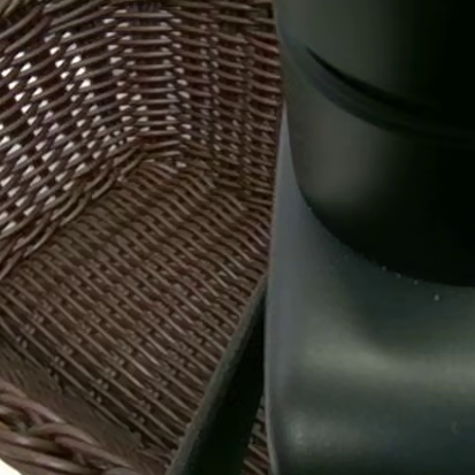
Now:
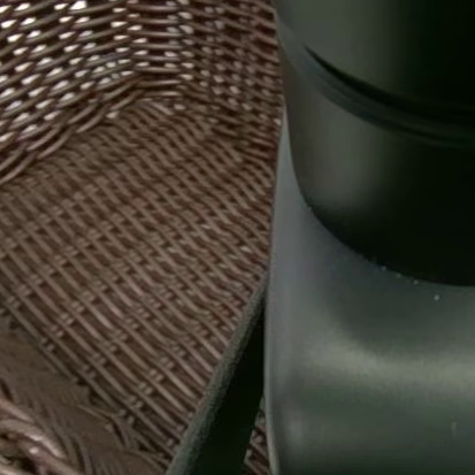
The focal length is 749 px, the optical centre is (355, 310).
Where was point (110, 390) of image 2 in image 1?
[160, 433]
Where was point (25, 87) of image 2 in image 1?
[45, 163]
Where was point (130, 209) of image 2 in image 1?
[151, 264]
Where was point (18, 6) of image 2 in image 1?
[34, 91]
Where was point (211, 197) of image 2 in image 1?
[223, 245]
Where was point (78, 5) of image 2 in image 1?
[85, 83]
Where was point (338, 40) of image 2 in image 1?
on the gripper
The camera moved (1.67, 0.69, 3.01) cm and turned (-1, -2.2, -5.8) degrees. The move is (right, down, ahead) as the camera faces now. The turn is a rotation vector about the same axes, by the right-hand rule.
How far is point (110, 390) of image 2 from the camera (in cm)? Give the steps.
Match in image 1: (160, 433)
Lens distortion: small
Corrected for the turn = (160, 433) rotated by (1, 2.2, 5.8) degrees = (180, 400)
Parallax in x = 180 - 110 = 70 px
Pixels from centre = 180 - 355 = -175 px
Depth = (focal length * move right - pixels from centre * move ahead) / parallax = (749 * 1.67 - (-175) * 3.01) / 70 = (1250.83 - (-526.75)) / 70 = 1777.58 / 70 = 25.4 cm
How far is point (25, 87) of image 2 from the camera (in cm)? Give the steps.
Match in image 1: (45, 163)
Lens distortion: small
Corrected for the turn = (45, 163) rotated by (1, 2.2, 5.8) degrees = (94, 123)
Parallax in x = 94 - 25 = 69 px
Pixels from centre = 94 - 355 = -261 px
Depth = (focal length * move right - pixels from centre * move ahead) / parallax = (749 * 1.67 - (-261) * 3.01) / 69 = (1250.83 - (-785.61)) / 69 = 2036.44 / 69 = 29.5 cm
